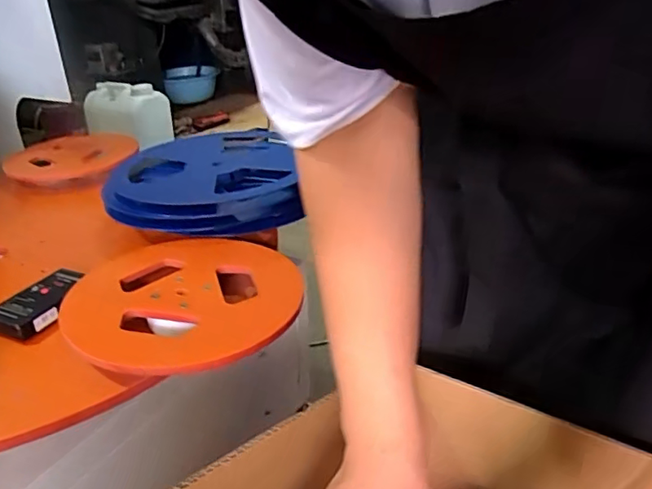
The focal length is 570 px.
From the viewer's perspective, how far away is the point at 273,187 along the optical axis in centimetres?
78.2

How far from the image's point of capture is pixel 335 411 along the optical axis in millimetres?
486

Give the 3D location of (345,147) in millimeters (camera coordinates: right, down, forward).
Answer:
(9, -59, 379)

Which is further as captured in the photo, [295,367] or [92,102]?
[92,102]

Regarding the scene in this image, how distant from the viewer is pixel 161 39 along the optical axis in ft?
7.758

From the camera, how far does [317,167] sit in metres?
0.382

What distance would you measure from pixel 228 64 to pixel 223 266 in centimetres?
194.5

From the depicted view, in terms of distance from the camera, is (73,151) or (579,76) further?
(73,151)

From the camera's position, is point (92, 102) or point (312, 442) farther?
point (92, 102)

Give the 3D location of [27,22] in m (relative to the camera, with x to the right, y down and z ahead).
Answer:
(-0.549, -0.404, 1.030)

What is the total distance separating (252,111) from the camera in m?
2.254

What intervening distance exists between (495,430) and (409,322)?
0.609ft

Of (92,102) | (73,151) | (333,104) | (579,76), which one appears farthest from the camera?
(92,102)

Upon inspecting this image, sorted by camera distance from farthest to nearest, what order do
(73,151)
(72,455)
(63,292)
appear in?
(73,151) > (63,292) > (72,455)

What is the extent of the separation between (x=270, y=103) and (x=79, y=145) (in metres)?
0.917

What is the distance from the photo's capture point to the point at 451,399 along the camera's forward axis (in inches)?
20.86

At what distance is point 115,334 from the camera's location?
1.842ft

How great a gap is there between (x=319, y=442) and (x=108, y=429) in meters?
0.294

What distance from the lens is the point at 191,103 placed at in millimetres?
2504

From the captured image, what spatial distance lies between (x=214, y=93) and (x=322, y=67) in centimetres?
241.1

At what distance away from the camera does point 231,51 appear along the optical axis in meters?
2.444

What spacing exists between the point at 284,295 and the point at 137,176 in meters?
0.366

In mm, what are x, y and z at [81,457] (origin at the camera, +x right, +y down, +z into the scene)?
(-276, 241, 584)
